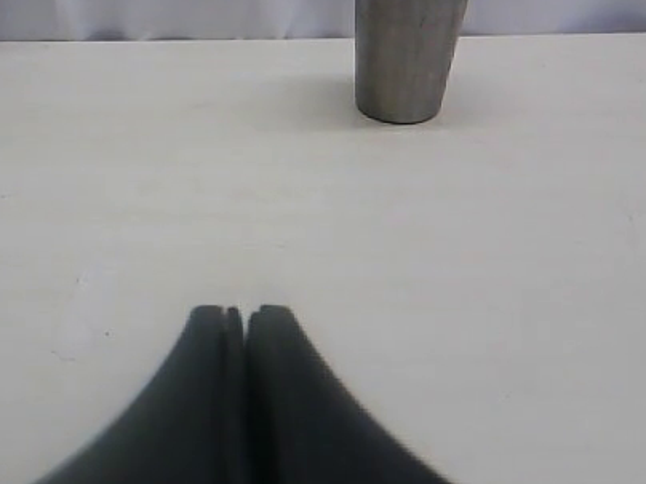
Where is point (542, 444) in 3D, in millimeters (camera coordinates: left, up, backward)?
(-89, -82, -340)

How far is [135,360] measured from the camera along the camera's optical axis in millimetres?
360

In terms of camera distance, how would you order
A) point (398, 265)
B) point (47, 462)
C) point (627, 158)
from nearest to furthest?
point (47, 462) < point (398, 265) < point (627, 158)

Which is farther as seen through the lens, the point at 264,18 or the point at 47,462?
the point at 264,18

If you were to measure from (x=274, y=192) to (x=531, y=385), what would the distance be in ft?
0.620

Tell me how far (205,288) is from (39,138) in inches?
7.71

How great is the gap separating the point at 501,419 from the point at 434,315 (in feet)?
0.213

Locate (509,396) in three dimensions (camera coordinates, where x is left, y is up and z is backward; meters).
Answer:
(-0.080, -0.067, -0.359)

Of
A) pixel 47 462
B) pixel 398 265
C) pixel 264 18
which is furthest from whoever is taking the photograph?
pixel 264 18

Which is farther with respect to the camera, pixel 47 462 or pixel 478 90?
pixel 478 90

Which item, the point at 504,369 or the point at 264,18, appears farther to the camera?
the point at 264,18

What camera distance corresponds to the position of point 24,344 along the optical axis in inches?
14.30

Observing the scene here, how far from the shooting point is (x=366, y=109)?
1.839 feet

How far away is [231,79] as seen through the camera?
601 millimetres

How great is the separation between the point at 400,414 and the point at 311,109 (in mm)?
281

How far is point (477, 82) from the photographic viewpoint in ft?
2.015

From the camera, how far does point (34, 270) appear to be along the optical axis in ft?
1.329

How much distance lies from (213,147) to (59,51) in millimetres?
204

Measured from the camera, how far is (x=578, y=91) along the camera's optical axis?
60.5 centimetres

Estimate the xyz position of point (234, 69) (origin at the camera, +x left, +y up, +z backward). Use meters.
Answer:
(0.070, 0.137, -0.615)

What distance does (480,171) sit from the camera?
507mm

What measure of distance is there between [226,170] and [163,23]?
0.724ft

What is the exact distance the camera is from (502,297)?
41.1 cm
